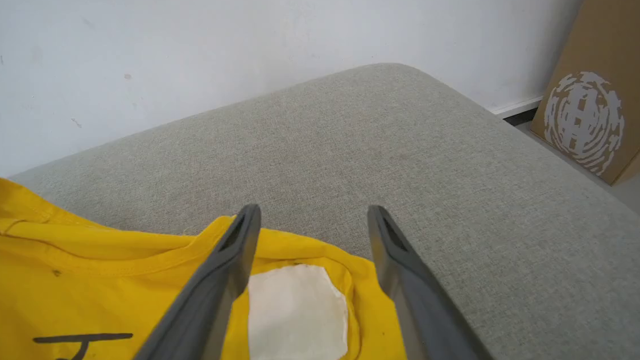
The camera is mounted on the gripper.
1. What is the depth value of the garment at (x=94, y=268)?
Roughly 187 mm.
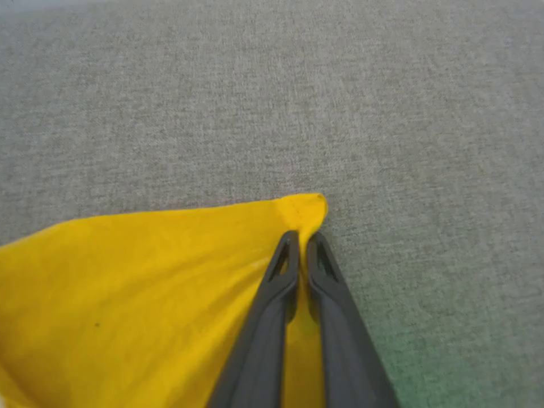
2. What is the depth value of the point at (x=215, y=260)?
Roughly 101 mm.
